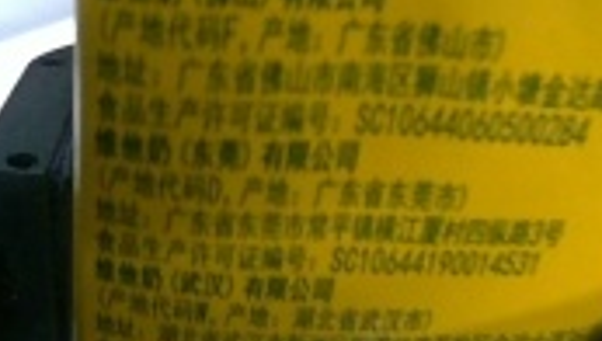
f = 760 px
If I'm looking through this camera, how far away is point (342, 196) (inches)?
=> around 2.0 in
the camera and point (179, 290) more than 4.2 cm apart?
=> yes
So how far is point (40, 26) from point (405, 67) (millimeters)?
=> around 118 mm
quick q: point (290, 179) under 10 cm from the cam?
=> yes
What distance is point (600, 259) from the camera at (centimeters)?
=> around 5.8 cm
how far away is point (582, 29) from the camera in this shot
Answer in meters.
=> around 0.046 m
